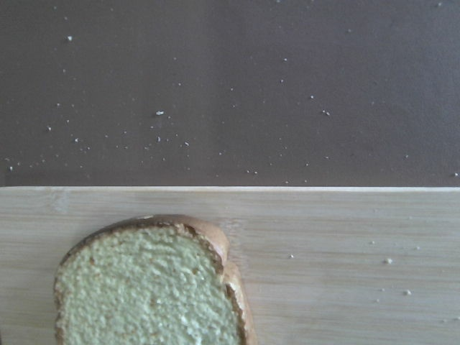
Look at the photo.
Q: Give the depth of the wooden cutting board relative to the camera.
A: 18.9 cm
